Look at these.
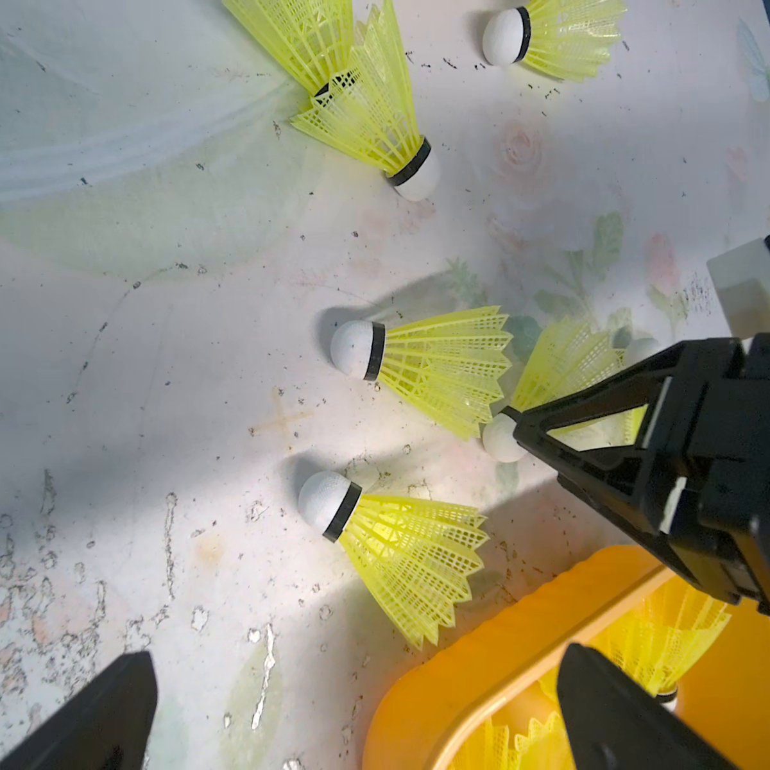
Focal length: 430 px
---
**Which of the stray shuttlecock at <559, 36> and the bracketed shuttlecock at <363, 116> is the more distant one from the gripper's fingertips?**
stray shuttlecock

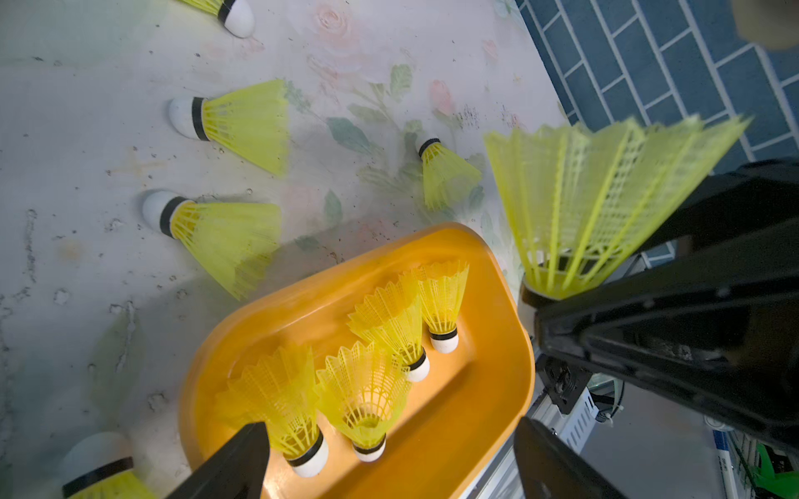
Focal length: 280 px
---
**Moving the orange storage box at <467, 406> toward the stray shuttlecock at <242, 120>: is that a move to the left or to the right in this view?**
left

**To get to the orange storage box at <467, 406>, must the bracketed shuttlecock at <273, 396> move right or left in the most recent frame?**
right

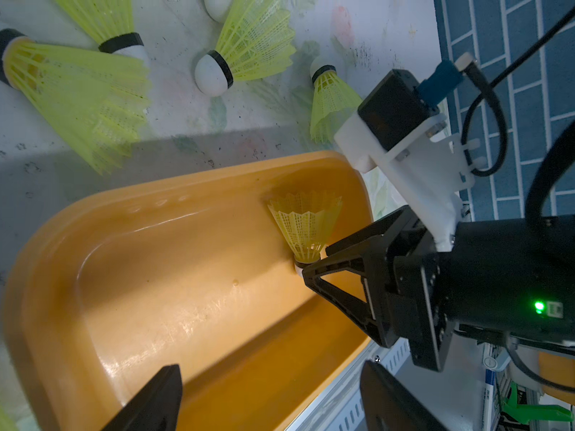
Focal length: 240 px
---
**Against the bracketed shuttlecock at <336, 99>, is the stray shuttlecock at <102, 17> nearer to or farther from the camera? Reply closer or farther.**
closer

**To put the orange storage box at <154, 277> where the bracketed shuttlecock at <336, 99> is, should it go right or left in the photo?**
right

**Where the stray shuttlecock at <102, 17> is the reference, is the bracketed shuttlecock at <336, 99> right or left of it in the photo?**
right

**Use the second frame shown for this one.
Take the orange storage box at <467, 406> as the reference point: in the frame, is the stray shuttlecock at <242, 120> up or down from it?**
up

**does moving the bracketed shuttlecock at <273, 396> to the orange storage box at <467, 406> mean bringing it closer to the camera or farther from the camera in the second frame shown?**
farther

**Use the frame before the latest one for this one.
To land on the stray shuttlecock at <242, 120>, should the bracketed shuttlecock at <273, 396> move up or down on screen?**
up

